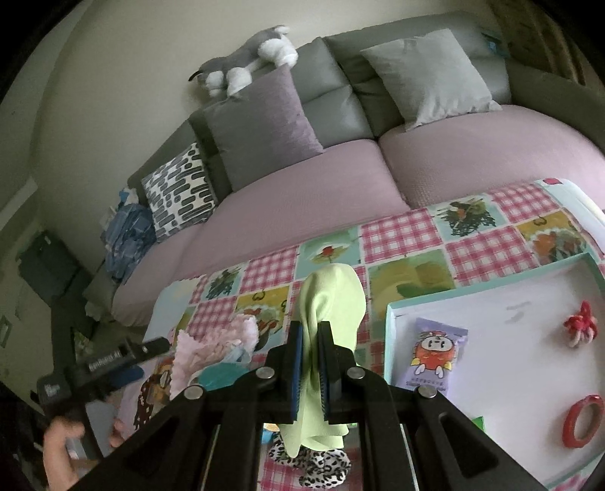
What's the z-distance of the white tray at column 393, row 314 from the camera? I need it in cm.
Approximately 25.4 centimeters.

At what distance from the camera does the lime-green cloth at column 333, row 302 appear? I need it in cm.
Approximately 13.2 centimeters.

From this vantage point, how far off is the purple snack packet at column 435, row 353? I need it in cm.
Approximately 19.1 centimeters.

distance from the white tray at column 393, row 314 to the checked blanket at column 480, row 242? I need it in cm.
Approximately 16.9 centimeters.

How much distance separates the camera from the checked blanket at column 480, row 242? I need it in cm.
Approximately 26.0 centimeters.

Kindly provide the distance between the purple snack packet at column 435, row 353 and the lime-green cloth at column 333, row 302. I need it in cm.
Approximately 14.1 centimeters.

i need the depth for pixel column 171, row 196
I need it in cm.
Approximately 93.0 centimeters.

